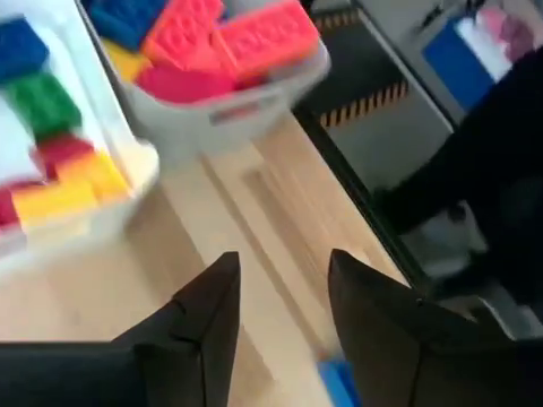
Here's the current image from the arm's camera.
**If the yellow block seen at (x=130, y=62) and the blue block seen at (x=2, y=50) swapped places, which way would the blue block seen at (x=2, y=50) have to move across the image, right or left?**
right

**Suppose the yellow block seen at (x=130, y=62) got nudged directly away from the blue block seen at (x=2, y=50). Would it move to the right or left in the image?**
right

